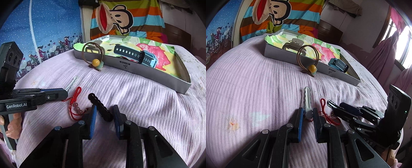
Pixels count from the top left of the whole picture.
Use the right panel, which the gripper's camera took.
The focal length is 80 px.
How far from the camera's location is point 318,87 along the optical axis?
0.160 m

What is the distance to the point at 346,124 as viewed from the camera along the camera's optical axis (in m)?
0.130

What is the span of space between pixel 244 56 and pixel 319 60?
234 mm

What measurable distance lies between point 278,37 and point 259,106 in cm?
27.6

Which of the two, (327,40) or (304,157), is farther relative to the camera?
(327,40)

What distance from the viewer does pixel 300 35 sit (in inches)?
12.70

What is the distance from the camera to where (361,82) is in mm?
302

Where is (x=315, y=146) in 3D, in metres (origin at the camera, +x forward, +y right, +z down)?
(0.076, 0.009, 0.066)

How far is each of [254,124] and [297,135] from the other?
1.79 inches

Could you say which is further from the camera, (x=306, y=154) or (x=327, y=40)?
(x=327, y=40)

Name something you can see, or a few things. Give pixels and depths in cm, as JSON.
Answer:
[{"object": "white hair clip", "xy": [307, 101], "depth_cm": 12.0}, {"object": "yellow bead", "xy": [312, 68], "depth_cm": 16.5}]

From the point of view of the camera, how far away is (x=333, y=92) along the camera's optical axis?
0.567 ft

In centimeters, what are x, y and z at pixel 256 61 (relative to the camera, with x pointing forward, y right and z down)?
(12.0, -9.7, -5.4)

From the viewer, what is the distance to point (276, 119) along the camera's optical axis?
0.081 metres

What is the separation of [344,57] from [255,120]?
45.7 centimetres

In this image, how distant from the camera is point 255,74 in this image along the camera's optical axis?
3.94 inches

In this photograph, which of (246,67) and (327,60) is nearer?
(246,67)

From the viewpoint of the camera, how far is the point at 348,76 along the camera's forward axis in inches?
8.97
